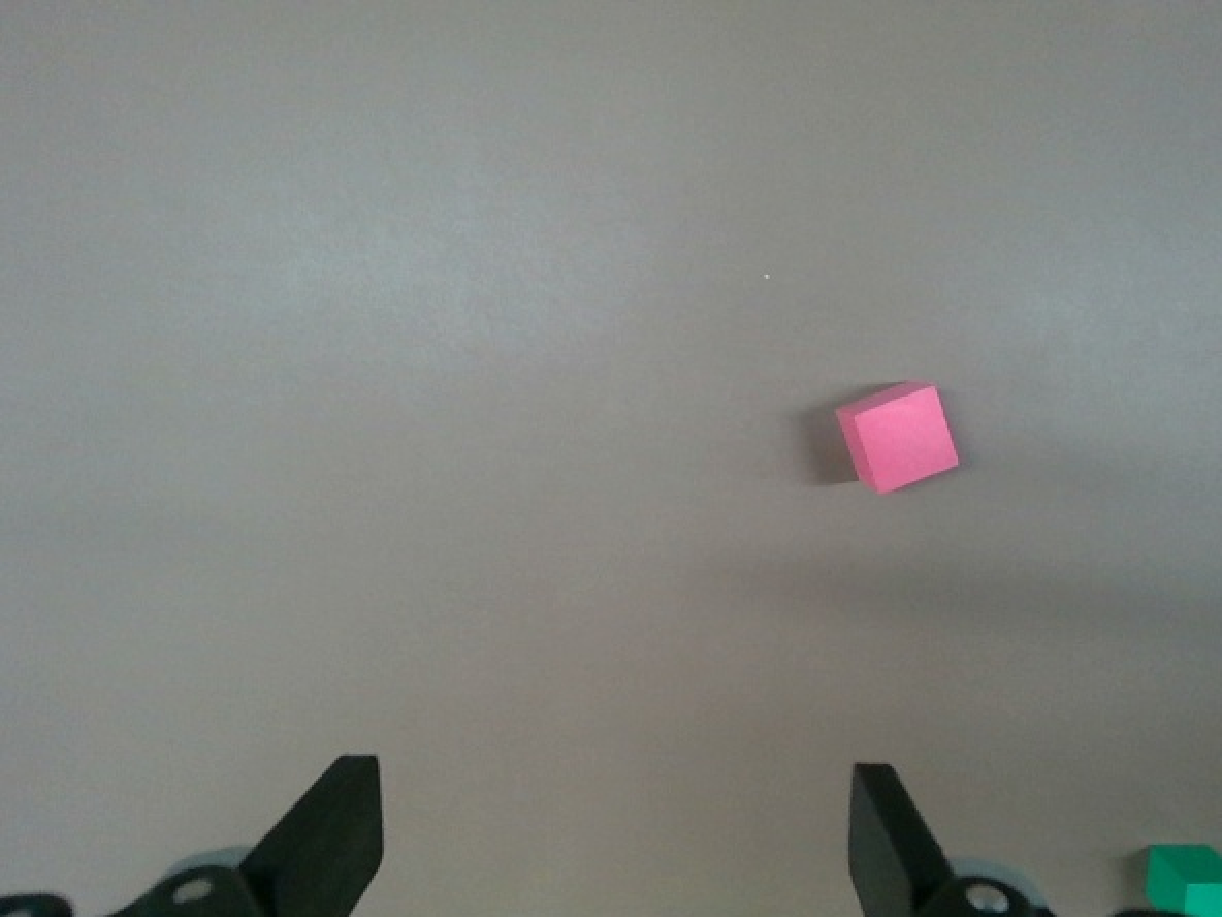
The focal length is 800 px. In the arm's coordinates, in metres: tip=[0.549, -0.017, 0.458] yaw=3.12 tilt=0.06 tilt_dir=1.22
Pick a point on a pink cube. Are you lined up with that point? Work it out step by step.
Pink cube: at (896, 432)
Where the gripper would land: (666, 496)
Gap right in the image: about 0.161 m
Gap up in the image: about 0.050 m
Image right, in the arm's axes = (cos(yaw), sin(yaw)) = (cos(3.12), sin(3.12)) = (-1.000, 0.022)
Image up, in the arm's axes = (-sin(yaw), cos(yaw)) = (-0.022, -1.000)
Move = gap right * image right + gap up * image up = 0.161 * (-1.000, 0.022) + 0.050 * (-0.022, -1.000) = (-0.162, -0.046) m
New position = tip + move = (0.549, -0.017) + (-0.162, -0.046) = (0.387, -0.063) m
Length of the move = sqrt((-0.162)^2 + (-0.046)^2) = 0.168 m
Lined up (within 0.02 m)? 0.168 >= 0.02, so no
